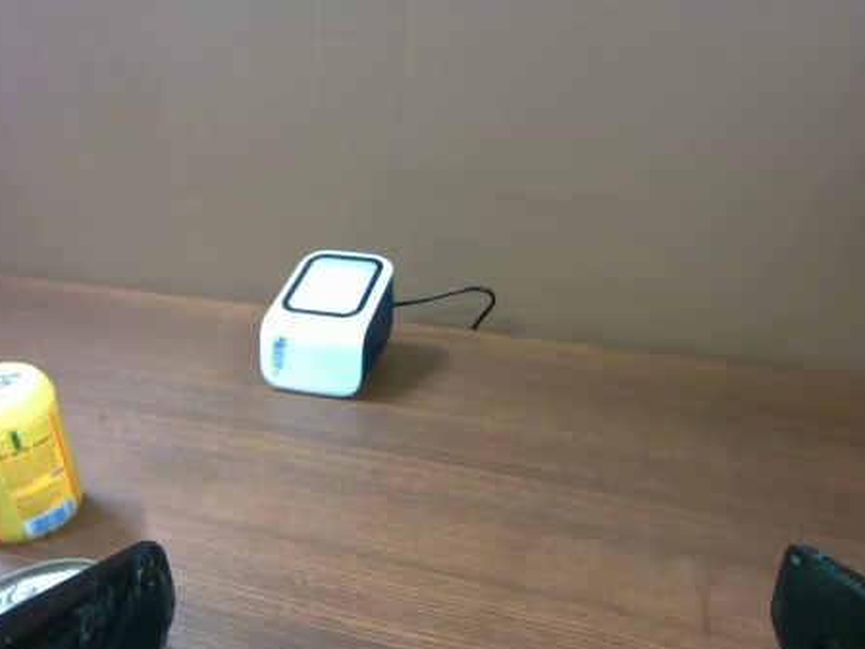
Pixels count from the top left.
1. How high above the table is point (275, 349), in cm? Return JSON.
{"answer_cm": 3.8}
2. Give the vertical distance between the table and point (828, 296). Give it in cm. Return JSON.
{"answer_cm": 7.2}
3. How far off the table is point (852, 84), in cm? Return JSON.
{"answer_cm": 25.6}
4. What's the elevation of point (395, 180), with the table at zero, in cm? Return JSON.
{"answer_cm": 14.7}
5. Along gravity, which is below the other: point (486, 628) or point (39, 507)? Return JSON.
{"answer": "point (486, 628)"}
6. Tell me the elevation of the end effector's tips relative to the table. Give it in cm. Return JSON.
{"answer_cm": 19.1}
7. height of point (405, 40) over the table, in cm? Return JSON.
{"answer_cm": 27.4}
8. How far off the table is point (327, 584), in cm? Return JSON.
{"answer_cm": 0.0}
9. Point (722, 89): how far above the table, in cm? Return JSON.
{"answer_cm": 24.7}
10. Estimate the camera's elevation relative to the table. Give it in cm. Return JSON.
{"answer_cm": 26.2}
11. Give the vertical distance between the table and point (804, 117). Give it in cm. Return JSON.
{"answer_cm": 22.8}
